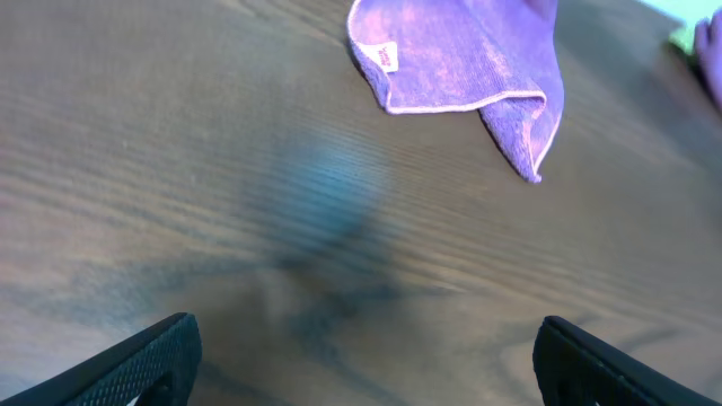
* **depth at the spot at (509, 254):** 261 mm
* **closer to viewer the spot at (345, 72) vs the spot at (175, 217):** the spot at (175, 217)
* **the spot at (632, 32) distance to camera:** 511 mm
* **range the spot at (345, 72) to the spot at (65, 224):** 200 mm
